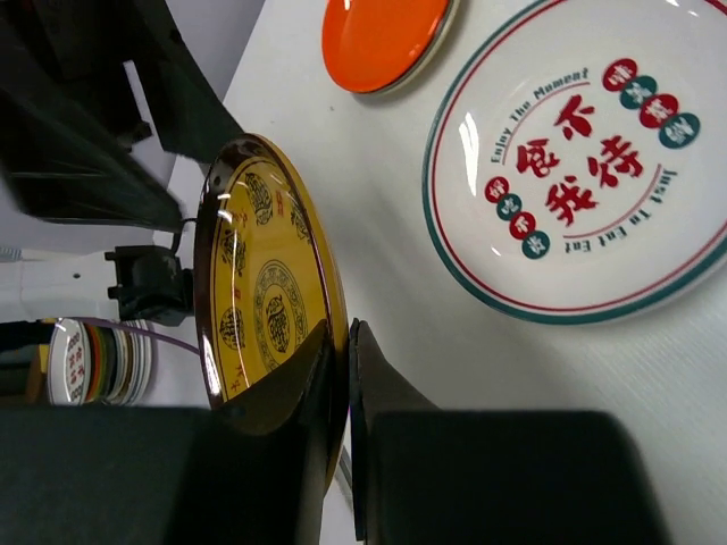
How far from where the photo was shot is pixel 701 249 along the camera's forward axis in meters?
0.209

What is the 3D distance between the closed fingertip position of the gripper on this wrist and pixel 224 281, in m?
0.108

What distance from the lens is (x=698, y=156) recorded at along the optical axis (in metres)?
0.222

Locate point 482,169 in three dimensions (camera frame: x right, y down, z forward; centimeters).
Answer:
(8.4, -7.7, 31.4)

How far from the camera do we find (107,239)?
0.798 meters

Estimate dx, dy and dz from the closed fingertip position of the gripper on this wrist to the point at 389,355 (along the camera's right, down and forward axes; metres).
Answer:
(0.028, 0.051, 0.241)

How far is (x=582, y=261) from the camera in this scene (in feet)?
0.851

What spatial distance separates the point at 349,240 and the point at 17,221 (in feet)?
1.924

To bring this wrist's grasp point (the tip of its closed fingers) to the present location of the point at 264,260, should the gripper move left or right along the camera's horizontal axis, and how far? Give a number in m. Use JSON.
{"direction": "left", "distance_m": 0.037}

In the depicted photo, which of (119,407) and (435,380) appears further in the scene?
(435,380)

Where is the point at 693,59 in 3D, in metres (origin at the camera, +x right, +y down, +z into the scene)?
(0.167, -0.111, 0.223)

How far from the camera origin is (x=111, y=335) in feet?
2.554

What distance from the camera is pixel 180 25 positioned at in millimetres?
614

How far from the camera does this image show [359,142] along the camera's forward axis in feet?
1.440

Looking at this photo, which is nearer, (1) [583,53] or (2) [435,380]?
(1) [583,53]

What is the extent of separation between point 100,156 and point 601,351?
28.3 centimetres

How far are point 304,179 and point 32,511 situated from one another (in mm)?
492

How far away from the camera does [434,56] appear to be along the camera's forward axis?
0.375 meters

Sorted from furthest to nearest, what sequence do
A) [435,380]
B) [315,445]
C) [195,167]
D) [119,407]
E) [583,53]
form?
[195,167]
[435,380]
[583,53]
[315,445]
[119,407]

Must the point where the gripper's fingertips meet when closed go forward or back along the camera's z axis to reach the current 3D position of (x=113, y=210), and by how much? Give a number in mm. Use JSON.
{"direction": "forward", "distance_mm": 58}

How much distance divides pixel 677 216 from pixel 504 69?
0.146 m

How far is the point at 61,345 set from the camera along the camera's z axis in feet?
2.645

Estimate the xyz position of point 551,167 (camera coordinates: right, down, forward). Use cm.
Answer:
(11.8, -7.0, 27.8)

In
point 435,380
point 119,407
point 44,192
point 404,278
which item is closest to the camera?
point 119,407

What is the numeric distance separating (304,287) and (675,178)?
203mm

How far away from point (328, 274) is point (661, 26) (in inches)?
9.42

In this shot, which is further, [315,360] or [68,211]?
[68,211]
